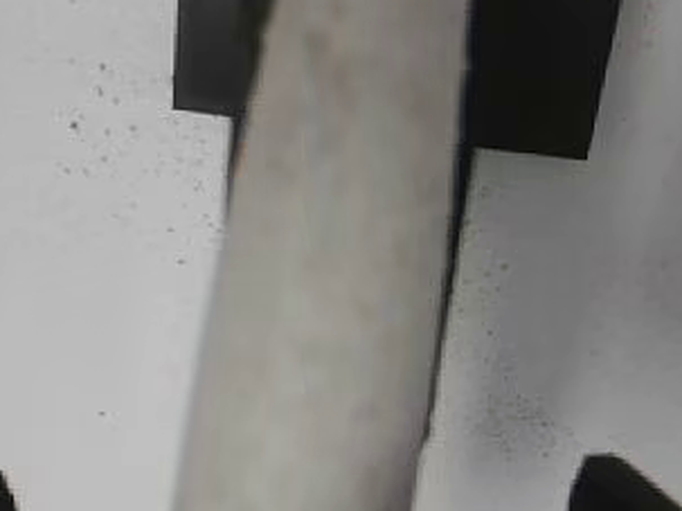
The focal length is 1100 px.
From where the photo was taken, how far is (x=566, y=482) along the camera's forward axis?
9.40 inches

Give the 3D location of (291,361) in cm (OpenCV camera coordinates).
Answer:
(-0.3, 0.7, 7.3)

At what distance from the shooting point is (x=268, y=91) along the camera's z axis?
0.073 m

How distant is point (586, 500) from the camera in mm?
109

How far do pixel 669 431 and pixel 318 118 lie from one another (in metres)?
0.182

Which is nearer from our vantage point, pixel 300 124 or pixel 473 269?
pixel 300 124

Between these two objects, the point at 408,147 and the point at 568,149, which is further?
the point at 568,149

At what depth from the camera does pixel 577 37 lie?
0.201 metres

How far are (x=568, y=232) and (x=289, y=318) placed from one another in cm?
15.3

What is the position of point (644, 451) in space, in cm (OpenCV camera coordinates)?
(6.4, 4.2, 23.4)

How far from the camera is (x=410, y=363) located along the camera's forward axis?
77mm

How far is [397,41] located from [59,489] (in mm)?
202

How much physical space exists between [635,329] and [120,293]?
106mm

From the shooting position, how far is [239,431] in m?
0.075

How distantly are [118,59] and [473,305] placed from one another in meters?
0.085

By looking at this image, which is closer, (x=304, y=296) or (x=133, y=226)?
(x=304, y=296)

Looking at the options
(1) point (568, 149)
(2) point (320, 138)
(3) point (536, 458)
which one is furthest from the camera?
(3) point (536, 458)

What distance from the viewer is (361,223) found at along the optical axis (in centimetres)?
7.2

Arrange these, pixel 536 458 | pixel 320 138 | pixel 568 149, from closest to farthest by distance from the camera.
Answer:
pixel 320 138
pixel 568 149
pixel 536 458

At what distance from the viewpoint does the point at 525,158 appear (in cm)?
21.4

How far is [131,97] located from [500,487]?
114 mm

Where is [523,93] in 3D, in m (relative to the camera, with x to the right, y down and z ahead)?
(0.033, -0.030, 0.206)

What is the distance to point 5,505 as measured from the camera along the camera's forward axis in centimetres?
10.9
